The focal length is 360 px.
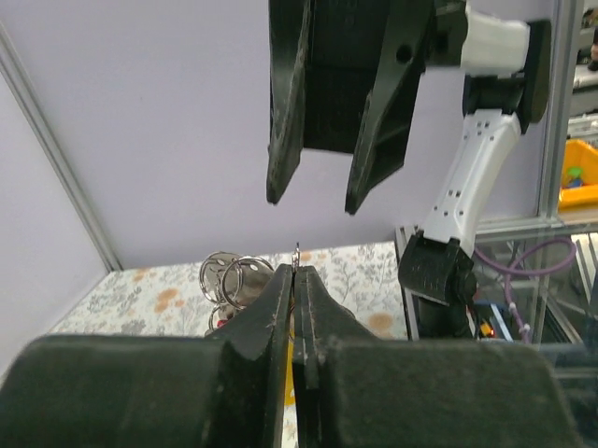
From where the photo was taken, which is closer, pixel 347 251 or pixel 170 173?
pixel 347 251

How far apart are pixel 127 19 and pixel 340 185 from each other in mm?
523

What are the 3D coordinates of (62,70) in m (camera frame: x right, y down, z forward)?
(-0.496, -0.329, 0.745)

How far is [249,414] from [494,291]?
0.620 metres

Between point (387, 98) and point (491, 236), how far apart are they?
0.662 metres

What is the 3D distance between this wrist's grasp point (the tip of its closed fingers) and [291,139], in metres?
0.071

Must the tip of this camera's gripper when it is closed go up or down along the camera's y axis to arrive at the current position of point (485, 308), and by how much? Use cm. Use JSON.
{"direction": "down", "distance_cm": 10.2}

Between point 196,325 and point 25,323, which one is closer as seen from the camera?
point 196,325

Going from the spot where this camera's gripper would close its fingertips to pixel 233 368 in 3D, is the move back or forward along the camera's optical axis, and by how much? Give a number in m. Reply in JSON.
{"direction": "back", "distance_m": 0.108}

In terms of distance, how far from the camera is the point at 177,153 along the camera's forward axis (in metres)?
0.798

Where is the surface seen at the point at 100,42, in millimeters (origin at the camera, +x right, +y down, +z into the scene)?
(-396, -368, 708)

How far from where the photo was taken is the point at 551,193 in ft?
2.321

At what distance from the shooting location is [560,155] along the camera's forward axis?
0.673m

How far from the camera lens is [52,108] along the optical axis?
2.584 ft

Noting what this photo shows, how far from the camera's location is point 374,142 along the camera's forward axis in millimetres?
167

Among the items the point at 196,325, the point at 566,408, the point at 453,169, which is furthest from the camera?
the point at 196,325

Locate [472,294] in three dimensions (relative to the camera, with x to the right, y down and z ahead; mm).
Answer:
(216, 83, 457)

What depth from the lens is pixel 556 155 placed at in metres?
0.675

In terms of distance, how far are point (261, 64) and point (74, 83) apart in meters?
0.406

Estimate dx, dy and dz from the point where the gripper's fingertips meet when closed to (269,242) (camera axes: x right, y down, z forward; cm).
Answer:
(-7.2, 1.4, 72.3)

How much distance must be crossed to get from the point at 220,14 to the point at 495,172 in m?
0.544

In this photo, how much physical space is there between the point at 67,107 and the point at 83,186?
0.185 m

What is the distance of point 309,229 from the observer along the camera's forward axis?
33.15 inches

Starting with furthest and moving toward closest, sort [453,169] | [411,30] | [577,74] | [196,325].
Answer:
[577,74]
[196,325]
[453,169]
[411,30]

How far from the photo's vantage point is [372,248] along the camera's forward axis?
75.9 centimetres

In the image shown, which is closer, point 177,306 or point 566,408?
point 566,408

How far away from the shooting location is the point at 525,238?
71.6 centimetres
